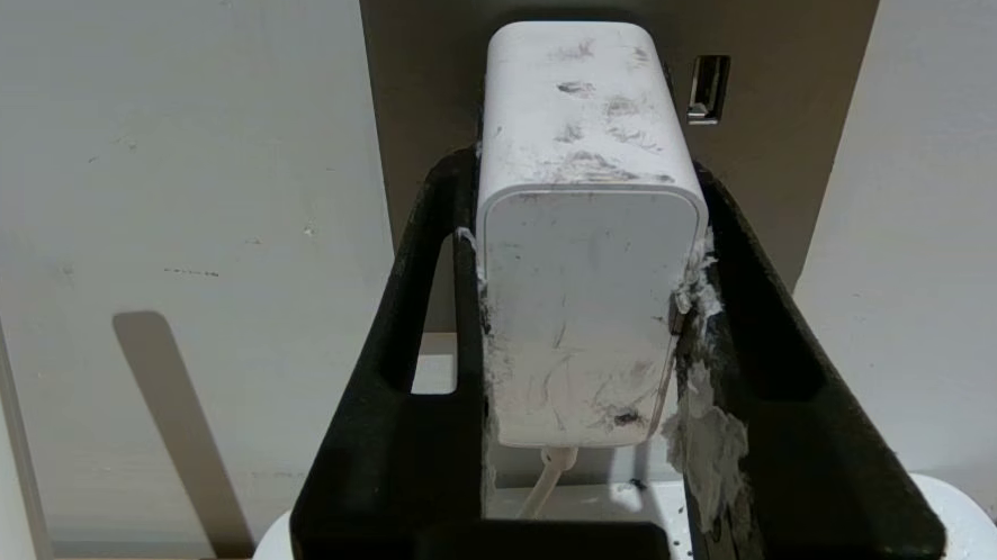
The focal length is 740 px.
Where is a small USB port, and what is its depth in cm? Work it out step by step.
Position in the image: (713, 65)
Edges: (702, 124), (714, 55)
Apparent size = √((714 − 702)² + (124 − 55)²) = 70 px
Actual size ≈ 1.3 cm
Depth = focal length × actual size / apparent size = 740 × 1.3 / 70 = 13.7 cm
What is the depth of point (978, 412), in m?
0.191
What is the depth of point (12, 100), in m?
0.142
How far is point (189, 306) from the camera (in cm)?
16.9
